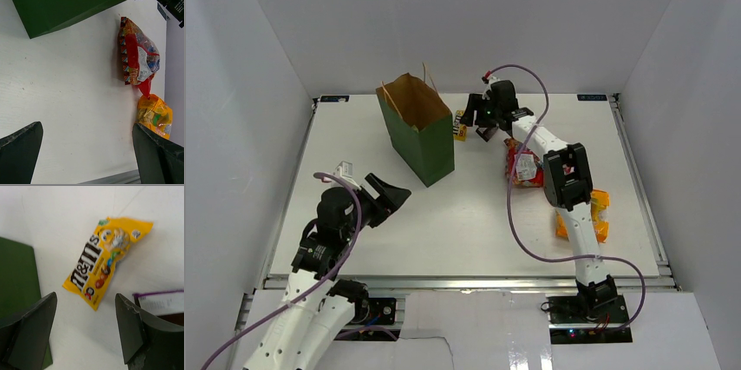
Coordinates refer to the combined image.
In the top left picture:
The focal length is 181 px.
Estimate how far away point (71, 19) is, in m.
0.270
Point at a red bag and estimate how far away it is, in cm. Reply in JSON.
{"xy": [140, 53], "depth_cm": 50.0}
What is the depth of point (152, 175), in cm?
9.9
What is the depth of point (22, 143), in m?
0.111
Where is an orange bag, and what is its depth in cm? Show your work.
Position in the image: (156, 115)
Endpoints: (137, 104), (171, 123)
Size in pixels = √((171 - 137)² + (123 - 104)²) = 39 px
Real size ≈ 14.0 cm
Distance = focal length × real size / size in pixels = 181 × 14.0 / 39 = 65.0 cm
